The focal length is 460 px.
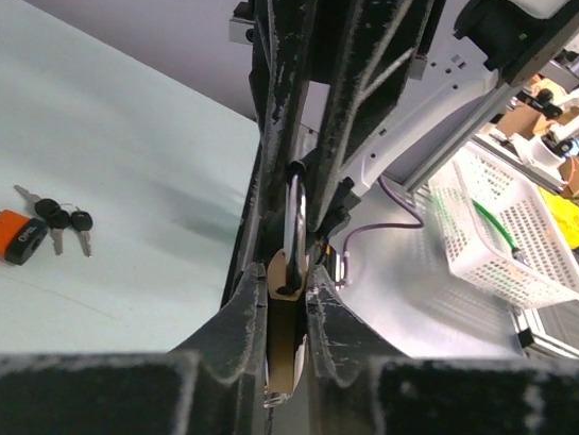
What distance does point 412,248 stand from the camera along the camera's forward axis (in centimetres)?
77.4

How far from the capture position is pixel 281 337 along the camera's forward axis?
4.64 inches

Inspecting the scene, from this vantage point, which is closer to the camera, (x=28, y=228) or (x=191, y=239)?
(x=28, y=228)

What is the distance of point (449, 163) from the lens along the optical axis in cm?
84.3

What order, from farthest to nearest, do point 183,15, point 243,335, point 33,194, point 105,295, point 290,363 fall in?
1. point 183,15
2. point 33,194
3. point 105,295
4. point 290,363
5. point 243,335

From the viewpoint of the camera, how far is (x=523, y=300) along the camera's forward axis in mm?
799

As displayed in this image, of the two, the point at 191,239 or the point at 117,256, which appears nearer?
the point at 117,256

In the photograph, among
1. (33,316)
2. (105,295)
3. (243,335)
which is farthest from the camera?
(105,295)

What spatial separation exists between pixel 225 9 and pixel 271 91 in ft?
2.156

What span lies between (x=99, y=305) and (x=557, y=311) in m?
2.901

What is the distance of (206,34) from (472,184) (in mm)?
650

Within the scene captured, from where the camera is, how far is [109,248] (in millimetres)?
482

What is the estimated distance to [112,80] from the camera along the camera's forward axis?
2.159 ft

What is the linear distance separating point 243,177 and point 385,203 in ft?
0.938

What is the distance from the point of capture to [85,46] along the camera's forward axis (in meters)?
0.675

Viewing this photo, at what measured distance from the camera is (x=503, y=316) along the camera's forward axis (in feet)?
2.569

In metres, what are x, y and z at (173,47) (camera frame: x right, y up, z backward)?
(-0.191, 0.280, -0.753)

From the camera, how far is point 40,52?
0.618 metres

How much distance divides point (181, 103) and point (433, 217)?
508 millimetres

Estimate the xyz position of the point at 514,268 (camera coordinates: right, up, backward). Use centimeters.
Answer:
(36.0, -8.1, -72.2)

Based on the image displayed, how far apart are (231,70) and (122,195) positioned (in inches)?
13.40

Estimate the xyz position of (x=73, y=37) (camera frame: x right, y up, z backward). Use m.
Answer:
(-0.318, 0.265, -0.674)
